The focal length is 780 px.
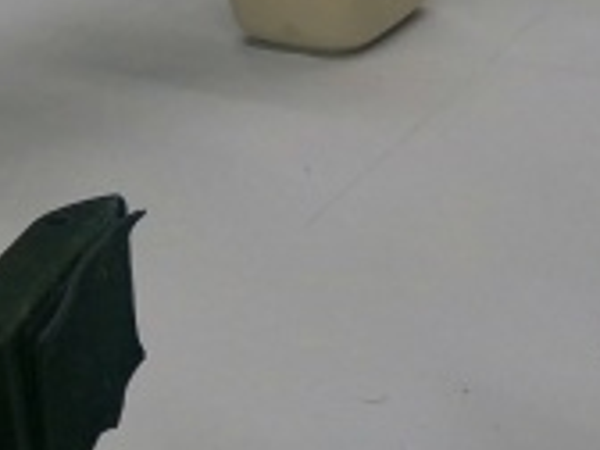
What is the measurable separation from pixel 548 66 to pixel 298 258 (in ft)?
0.499

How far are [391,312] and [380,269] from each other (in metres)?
0.019

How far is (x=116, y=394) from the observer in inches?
3.71

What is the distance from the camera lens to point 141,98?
349 mm

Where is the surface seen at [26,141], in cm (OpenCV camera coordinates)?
(-11.6, -3.5, 33.1)

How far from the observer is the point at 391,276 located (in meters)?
0.222

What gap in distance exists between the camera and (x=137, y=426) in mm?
188

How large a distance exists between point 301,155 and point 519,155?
0.077m

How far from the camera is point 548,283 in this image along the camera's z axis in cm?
20.9

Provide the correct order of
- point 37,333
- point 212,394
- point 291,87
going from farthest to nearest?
point 291,87, point 212,394, point 37,333

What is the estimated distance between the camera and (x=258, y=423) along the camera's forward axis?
184 mm

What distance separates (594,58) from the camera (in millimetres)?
318

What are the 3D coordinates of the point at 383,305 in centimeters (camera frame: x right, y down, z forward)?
(2.3, 2.2, 21.2)

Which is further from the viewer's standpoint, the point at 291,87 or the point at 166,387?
the point at 291,87

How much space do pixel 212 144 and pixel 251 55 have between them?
8.6 centimetres

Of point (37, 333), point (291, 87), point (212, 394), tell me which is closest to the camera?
point (37, 333)

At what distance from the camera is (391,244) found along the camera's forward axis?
0.233m

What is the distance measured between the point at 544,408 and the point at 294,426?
5.7cm

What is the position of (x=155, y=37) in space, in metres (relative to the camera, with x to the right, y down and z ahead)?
(-0.076, -0.099, 0.413)

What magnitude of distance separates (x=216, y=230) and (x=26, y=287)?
0.579 ft

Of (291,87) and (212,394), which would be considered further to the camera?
(291,87)

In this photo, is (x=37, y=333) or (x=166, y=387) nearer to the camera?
(x=37, y=333)

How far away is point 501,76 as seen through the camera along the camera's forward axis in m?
0.315
